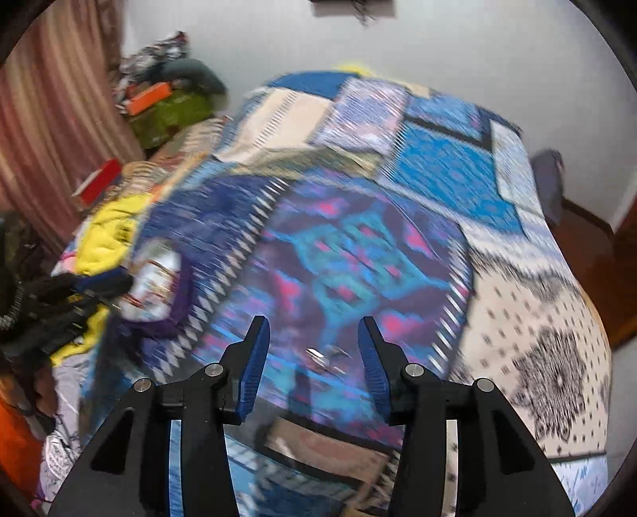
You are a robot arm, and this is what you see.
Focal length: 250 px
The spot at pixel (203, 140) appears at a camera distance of 86 centimeters.
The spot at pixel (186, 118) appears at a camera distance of 125 centimeters.
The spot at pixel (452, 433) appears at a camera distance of 12 centimeters.
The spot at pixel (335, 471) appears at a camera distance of 12 centimeters.
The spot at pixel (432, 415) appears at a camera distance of 5 centimeters.
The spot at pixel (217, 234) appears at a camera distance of 25 centimeters.
